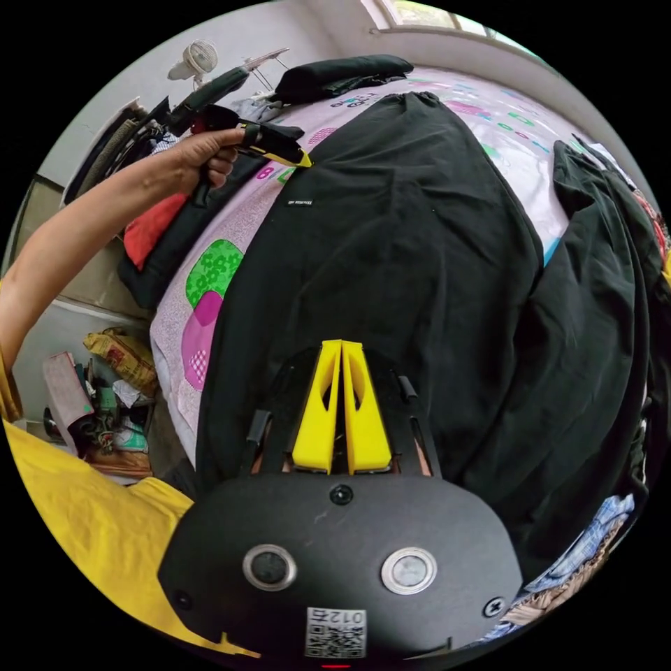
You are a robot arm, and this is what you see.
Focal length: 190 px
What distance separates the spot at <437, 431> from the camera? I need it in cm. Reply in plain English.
Somewhere near 13.4 cm.

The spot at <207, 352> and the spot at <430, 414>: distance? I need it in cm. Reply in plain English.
The distance is about 28.5 cm.

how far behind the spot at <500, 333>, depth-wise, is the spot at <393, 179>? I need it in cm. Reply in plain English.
Around 6.3 cm, I think.

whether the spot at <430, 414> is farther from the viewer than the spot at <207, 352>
No

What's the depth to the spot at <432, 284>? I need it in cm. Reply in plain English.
16.7 cm from the camera.

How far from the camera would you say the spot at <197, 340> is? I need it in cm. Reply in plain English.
It's 26.0 cm away.

